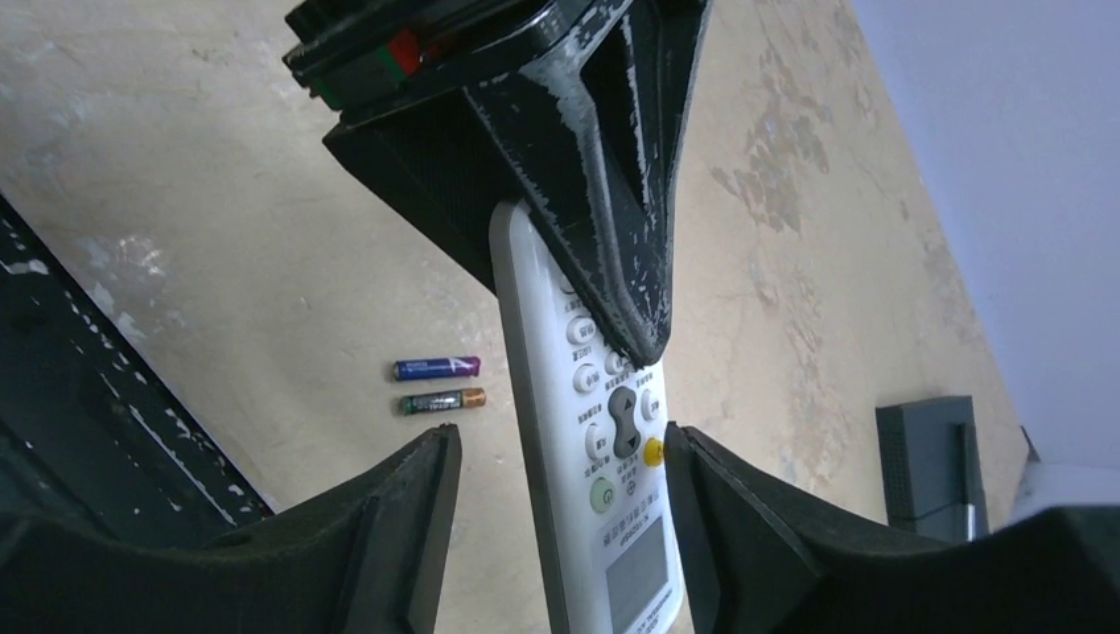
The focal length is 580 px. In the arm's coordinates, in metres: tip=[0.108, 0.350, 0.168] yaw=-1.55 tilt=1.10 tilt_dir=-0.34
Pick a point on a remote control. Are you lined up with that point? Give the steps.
Remote control: at (589, 402)
Spot straight below the gripper: (563, 426)
Error right in the picture ≈ -0.002 m
Error up in the picture ≈ 0.005 m
Picture right, in the arm's axes = (cos(yaw), sin(yaw)) = (cos(-1.55), sin(-1.55)) = (0.021, -1.000)
Picture up, in the arm's axes = (-sin(yaw), cos(yaw)) = (1.000, 0.021)
Move = error right × picture right + error up × picture up = -0.002 × (0.021, -1.000) + 0.005 × (1.000, 0.021) = (0.005, 0.002) m
Target = tip + move = (0.108, 0.350) + (0.005, 0.002) = (0.113, 0.352) m
Distance to move = √(0.005² + 0.002²) = 0.005 m
Lined up (within 0.02 m)? 0.005 < 0.02, so yes
